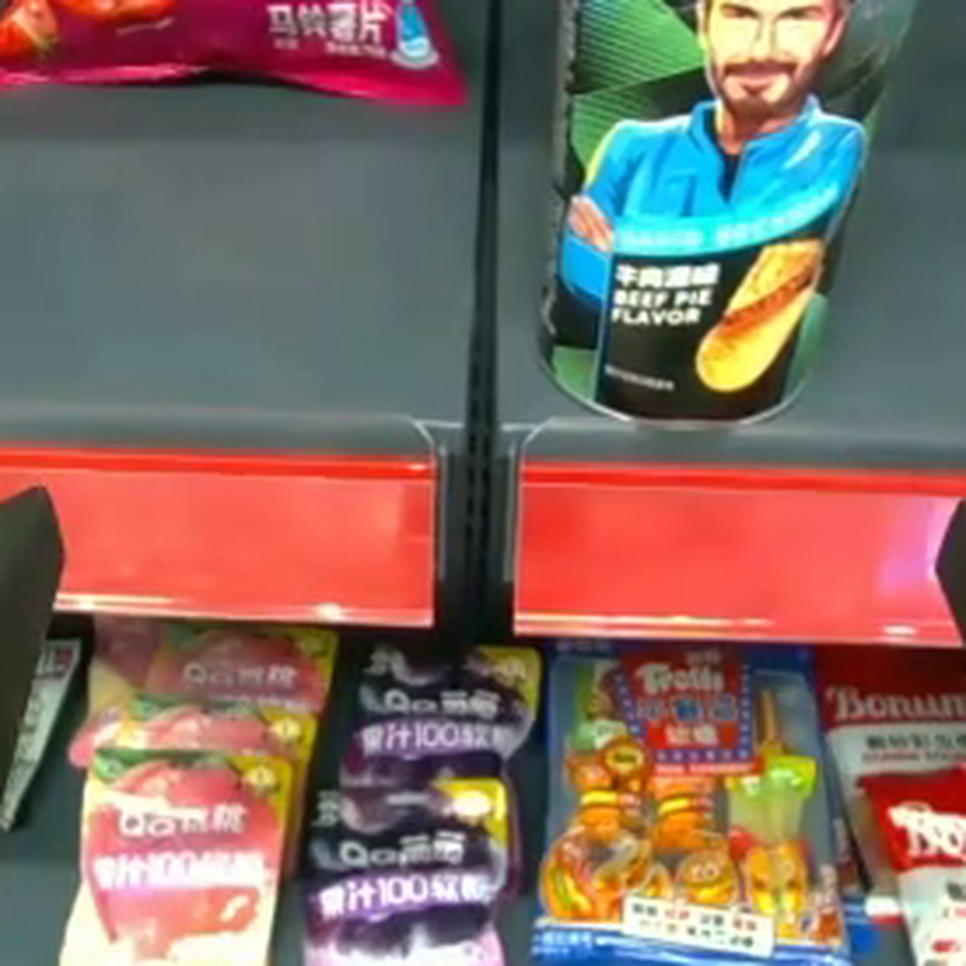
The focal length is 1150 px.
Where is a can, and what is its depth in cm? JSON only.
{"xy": [729, 29], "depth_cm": 19.2}
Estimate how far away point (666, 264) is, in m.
0.226
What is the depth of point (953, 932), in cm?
57.3
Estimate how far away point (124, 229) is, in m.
0.321
